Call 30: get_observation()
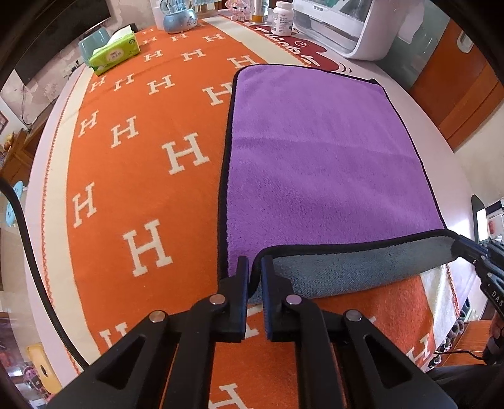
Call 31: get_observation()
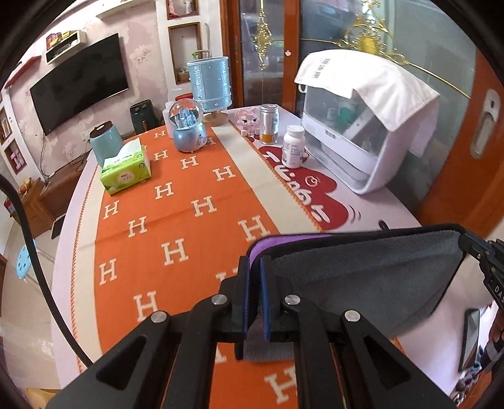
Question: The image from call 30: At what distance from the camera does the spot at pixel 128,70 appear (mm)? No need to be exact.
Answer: about 274 millimeters

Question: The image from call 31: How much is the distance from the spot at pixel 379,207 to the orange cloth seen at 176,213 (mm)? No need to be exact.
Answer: about 448 millimeters

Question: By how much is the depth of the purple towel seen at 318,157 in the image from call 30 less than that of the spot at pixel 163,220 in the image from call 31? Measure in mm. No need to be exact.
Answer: 169 millimeters

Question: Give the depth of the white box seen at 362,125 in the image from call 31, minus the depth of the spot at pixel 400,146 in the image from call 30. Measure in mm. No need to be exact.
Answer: 93 millimeters

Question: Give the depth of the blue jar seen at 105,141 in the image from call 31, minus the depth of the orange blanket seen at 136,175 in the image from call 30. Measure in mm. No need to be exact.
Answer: 259 millimeters

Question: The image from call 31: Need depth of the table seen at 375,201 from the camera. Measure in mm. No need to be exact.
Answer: about 387 millimeters

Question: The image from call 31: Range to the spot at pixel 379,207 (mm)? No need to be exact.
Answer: about 375 millimeters

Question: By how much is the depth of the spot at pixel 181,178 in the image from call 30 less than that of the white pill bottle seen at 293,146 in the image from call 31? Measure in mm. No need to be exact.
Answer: 226 millimeters

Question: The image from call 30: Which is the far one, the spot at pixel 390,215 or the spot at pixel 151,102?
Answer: the spot at pixel 151,102

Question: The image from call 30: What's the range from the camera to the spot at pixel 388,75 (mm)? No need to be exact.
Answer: about 301 millimeters

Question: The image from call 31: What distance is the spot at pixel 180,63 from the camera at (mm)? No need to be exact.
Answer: about 1351 millimeters

